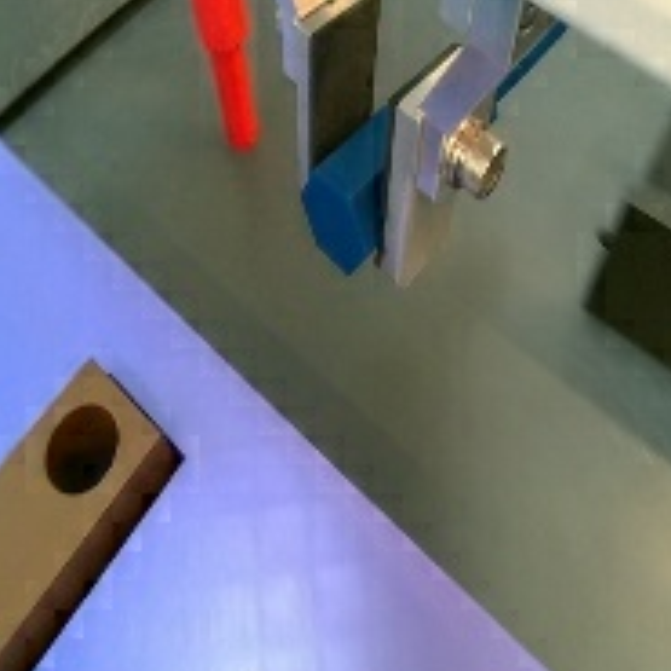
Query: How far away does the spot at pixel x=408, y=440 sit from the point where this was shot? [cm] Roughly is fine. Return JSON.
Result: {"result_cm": 21}
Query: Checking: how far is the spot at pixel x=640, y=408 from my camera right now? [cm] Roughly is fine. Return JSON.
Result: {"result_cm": 21}
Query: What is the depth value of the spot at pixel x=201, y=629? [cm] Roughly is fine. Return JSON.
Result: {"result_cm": 14}
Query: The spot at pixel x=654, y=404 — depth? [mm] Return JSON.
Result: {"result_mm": 215}
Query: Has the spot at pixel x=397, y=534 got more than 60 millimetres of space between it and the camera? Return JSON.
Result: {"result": true}
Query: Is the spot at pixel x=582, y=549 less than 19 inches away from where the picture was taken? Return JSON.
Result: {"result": true}
